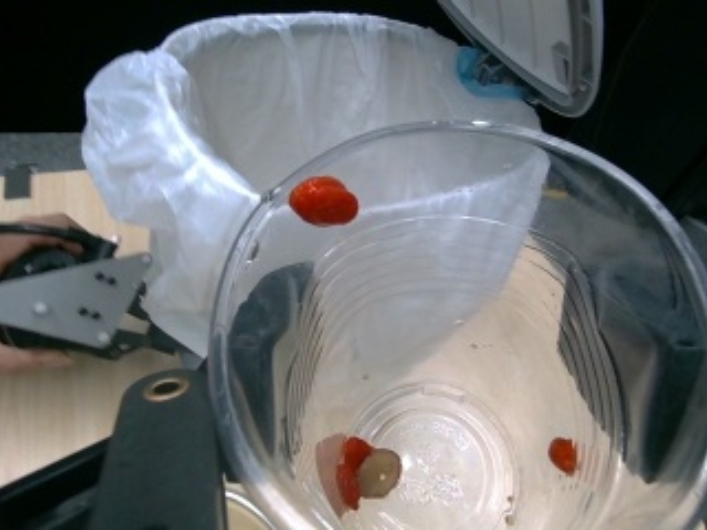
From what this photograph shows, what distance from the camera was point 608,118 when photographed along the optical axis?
51.50 inches

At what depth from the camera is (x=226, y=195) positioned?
210 millimetres

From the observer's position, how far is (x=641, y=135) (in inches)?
53.19

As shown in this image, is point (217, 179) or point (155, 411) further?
point (217, 179)

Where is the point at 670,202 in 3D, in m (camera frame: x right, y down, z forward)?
(1.094, -0.217, 1.557)

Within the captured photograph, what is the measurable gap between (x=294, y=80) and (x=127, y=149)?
0.465 feet

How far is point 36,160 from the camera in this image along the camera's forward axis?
1365 mm

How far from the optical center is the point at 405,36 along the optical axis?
1.102ft

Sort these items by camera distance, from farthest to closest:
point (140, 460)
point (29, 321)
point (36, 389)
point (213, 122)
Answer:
1. point (36, 389)
2. point (213, 122)
3. point (29, 321)
4. point (140, 460)

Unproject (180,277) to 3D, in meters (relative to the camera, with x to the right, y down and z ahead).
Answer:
(-0.090, 0.006, 0.262)

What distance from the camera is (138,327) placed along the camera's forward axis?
0.389 metres

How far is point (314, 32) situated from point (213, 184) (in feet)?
0.560

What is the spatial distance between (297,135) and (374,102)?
66mm

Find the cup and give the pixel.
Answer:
(469, 365)

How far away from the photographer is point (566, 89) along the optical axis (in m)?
0.242

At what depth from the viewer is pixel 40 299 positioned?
262 millimetres

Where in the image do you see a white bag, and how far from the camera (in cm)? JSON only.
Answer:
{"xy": [261, 142], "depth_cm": 37.4}

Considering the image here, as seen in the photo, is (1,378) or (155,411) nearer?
(155,411)

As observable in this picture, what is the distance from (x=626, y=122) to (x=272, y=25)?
1.339 metres
